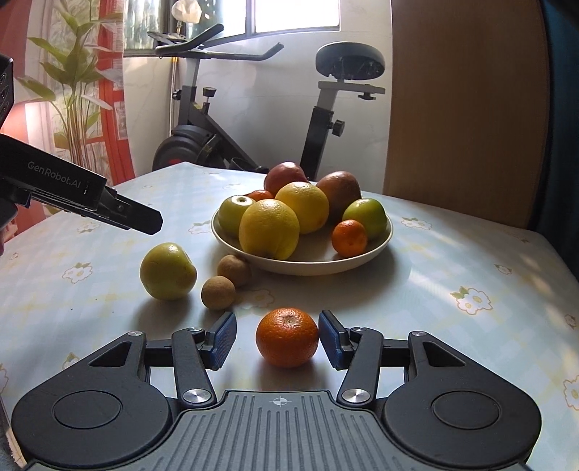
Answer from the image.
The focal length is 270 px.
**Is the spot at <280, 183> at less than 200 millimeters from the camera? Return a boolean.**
false

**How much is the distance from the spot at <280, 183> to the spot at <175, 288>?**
185 millimeters

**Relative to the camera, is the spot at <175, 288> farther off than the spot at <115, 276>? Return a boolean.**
false

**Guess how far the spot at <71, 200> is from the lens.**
114 millimeters

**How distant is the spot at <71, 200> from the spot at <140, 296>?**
122 millimeters

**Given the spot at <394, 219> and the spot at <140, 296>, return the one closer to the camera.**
the spot at <140, 296>

